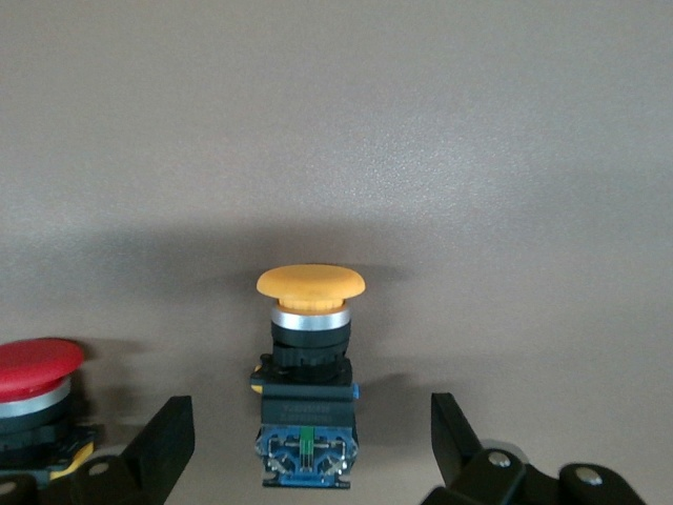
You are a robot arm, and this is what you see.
The distance from the fingertips to the small round-capped yellow button located at [313, 288] is 5.2 cm.
Relative to my fingers, the red button located at [34, 365] is on my left.
